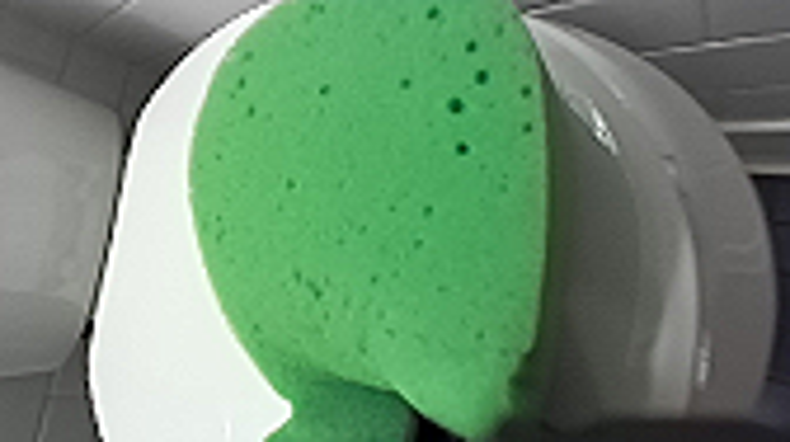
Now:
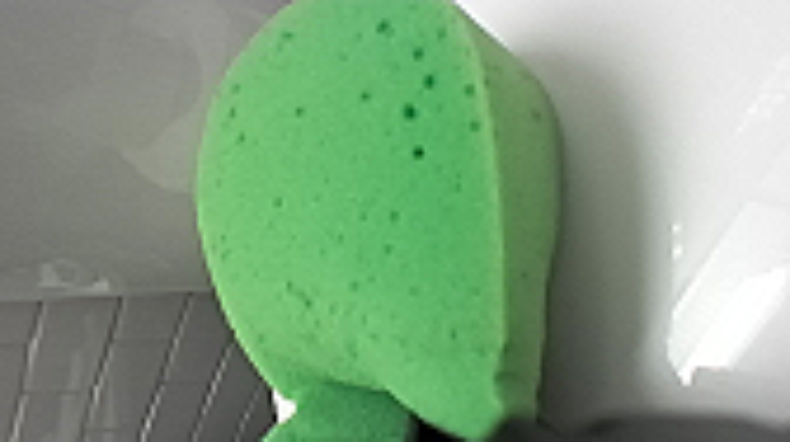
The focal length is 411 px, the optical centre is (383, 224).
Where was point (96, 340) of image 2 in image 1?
out of view
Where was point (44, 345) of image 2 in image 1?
out of view
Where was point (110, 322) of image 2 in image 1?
out of view
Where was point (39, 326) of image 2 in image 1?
out of view
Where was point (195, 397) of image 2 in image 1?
out of view
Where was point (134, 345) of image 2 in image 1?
out of view
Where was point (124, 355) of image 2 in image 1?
out of view
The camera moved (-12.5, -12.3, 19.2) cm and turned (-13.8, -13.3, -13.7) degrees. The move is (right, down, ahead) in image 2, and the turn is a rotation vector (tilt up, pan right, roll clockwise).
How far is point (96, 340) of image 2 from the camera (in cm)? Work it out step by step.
Same point in image 1: out of view, so can't triangulate
Estimated depth ≈ 53.6 cm
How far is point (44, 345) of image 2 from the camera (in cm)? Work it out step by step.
Same point in image 1: out of view, so can't triangulate
Estimated depth ≈ 50.6 cm
